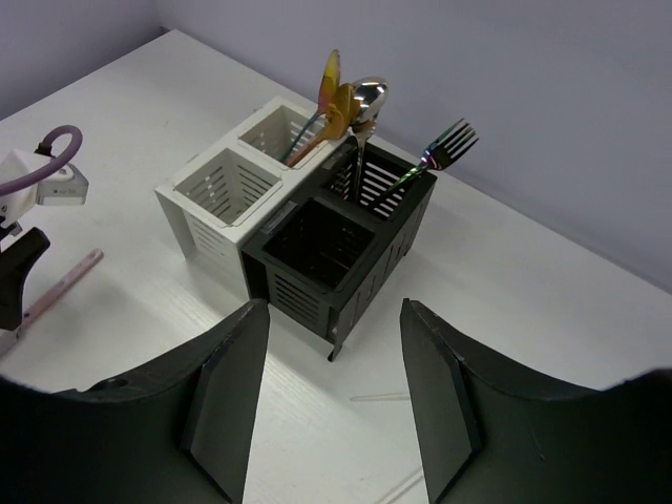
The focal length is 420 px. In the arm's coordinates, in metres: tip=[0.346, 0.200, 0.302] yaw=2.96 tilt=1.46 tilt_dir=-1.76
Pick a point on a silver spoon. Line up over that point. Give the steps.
Silver spoon: pixel (370, 91)
Where the gripper would land: (312, 450)
Error right in the picture: about 0.045 m
Error up in the picture: about 0.303 m
Picture right, in the arm's axes = (cos(yaw), sin(yaw)) = (cos(2.96), sin(2.96)) = (-0.984, 0.181)
Picture up, in the arm's axes = (-sin(yaw), cos(yaw)) = (-0.181, -0.984)
Move = error right * picture right + error up * picture up = 0.045 * (-0.984, 0.181) + 0.303 * (-0.181, -0.984) = (-0.099, -0.290) m
Goal = tip + move = (0.346, 0.200) + (-0.099, -0.290) = (0.247, -0.090) m
Distance to move = sqrt((-0.099)^2 + (-0.290)^2) = 0.306 m
Lined up already (within 0.02 m)? 0.306 >= 0.02, so no
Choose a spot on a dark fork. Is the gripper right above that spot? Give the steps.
Dark fork: pixel (458, 139)
Where the gripper would land: (312, 450)
Error right in the picture: about 0.127 m
Error up in the picture: about 0.243 m
Picture right, in the arm's axes = (cos(yaw), sin(yaw)) = (cos(2.96), sin(2.96)) = (-0.984, 0.181)
Picture up, in the arm's axes = (-sin(yaw), cos(yaw)) = (-0.181, -0.984)
Move = error right * picture right + error up * picture up = 0.127 * (-0.984, 0.181) + 0.243 * (-0.181, -0.984) = (-0.169, -0.216) m
Goal = tip + move = (0.346, 0.200) + (-0.169, -0.216) = (0.177, -0.016) m
Distance to move = sqrt((-0.169)^2 + (-0.216)^2) = 0.274 m
Lined up (within 0.02 m)? 0.274 >= 0.02, so no
